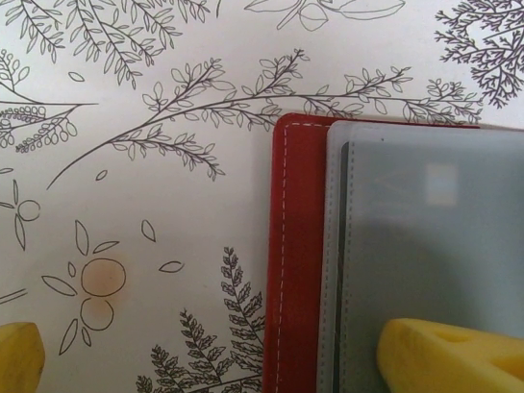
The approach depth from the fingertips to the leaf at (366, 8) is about 64 mm.
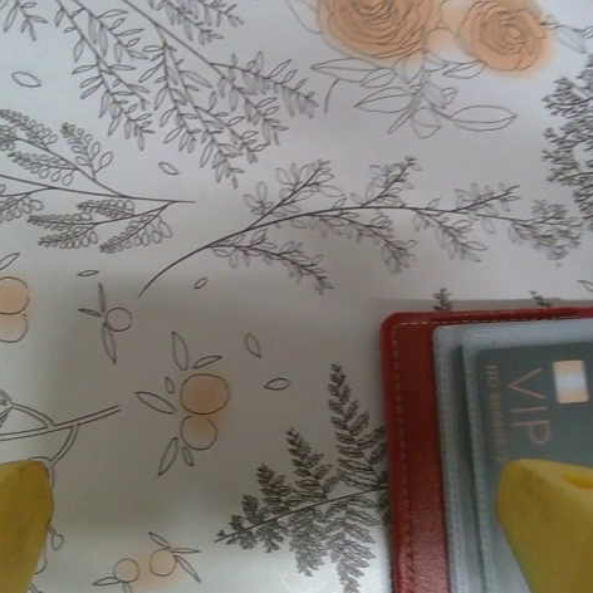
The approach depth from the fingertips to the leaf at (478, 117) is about 90 mm.
